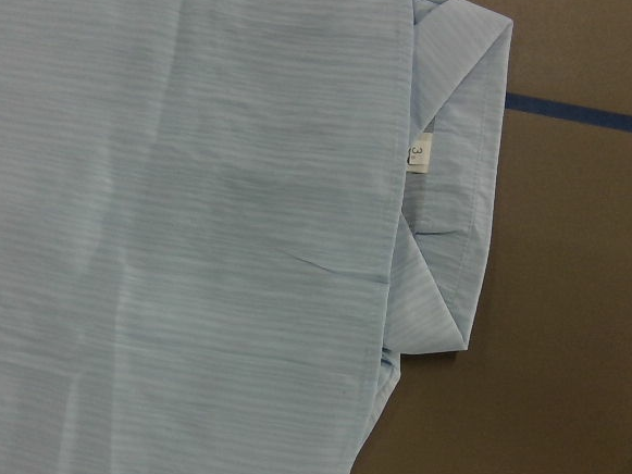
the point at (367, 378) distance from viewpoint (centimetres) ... 29.0
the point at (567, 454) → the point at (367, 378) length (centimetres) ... 12.0
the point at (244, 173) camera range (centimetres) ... 30.6
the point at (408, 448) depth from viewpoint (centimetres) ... 28.7
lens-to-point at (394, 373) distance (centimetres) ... 29.1
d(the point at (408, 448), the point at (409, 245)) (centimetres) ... 11.7
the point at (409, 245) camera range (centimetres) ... 29.7
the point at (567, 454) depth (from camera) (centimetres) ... 28.2
